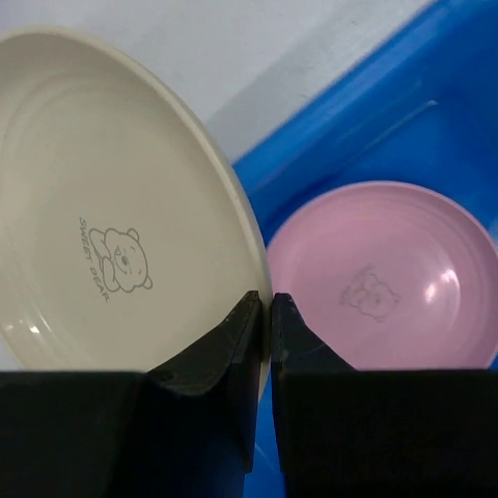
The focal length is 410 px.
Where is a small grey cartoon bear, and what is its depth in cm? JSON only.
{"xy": [123, 264], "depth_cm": 16.4}
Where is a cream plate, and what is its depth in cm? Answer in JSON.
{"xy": [107, 228], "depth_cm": 16.0}
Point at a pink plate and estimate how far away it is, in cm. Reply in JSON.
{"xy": [390, 270], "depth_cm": 32.0}
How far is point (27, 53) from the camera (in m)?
0.14
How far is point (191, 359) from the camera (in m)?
0.08
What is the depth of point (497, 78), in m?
0.24
